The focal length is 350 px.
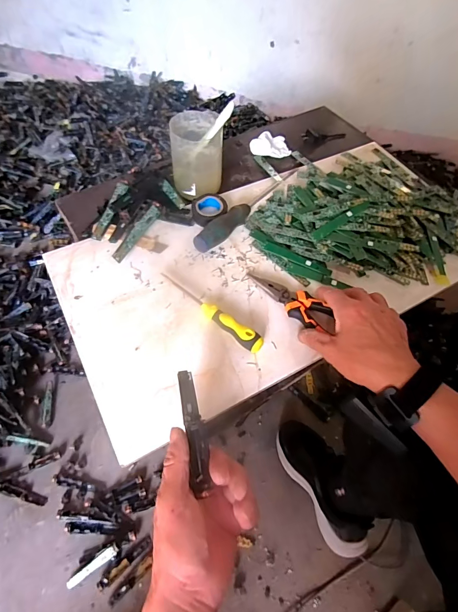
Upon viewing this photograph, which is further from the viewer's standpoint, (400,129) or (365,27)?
(400,129)

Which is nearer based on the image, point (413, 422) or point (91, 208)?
point (413, 422)

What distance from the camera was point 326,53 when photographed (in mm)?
1095

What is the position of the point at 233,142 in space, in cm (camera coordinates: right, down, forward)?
(0.7, -29.2, 63.1)

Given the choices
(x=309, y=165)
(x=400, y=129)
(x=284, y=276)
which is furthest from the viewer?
(x=400, y=129)

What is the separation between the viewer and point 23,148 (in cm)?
117.7

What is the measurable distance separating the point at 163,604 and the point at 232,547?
0.072 m

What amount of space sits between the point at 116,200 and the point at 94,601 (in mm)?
677

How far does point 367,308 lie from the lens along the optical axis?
0.356 meters

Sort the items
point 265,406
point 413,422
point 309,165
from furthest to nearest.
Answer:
point 265,406
point 309,165
point 413,422

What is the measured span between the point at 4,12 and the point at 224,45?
0.810m

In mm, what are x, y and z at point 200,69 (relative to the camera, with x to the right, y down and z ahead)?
(-99, -827, 1236)

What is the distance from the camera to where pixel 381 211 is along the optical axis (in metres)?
0.484

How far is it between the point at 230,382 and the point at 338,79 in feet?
3.827

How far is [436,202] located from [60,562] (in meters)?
0.884

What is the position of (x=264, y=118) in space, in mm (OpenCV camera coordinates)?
(125, -669, 1257)

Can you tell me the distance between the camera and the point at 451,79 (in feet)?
3.357

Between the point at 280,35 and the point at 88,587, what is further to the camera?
the point at 280,35

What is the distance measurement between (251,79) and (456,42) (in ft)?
1.951

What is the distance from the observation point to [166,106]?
123.7 centimetres

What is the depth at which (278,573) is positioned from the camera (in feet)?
2.110

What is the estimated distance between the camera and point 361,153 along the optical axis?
0.608 m

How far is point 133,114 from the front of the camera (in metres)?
1.271
